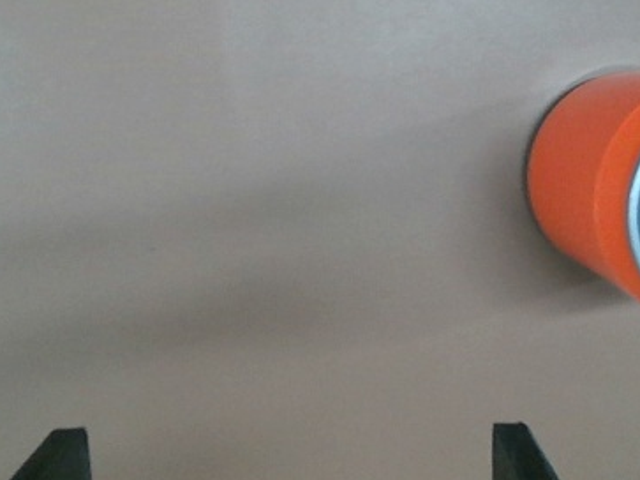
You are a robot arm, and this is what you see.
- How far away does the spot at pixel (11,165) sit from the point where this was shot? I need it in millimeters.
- 637 mm.
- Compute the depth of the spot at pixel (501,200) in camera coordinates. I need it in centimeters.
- 63.4 cm.
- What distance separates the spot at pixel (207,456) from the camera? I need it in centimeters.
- 69.9 cm.
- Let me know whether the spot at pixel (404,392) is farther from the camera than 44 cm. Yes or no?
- Yes.
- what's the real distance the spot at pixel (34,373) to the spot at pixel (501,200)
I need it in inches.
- 18.9 in.
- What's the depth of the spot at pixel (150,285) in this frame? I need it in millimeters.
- 661 mm.
